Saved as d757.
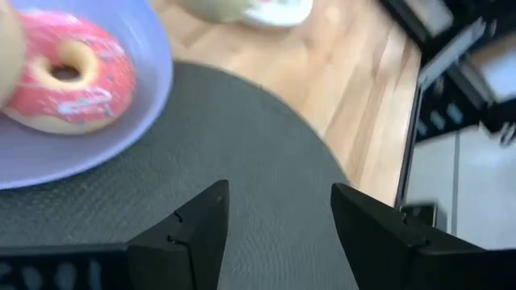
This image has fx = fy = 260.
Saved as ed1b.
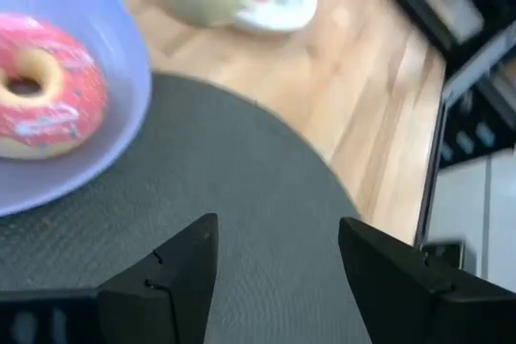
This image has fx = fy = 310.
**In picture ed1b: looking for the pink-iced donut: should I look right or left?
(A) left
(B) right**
A

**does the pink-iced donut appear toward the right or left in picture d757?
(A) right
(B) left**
B

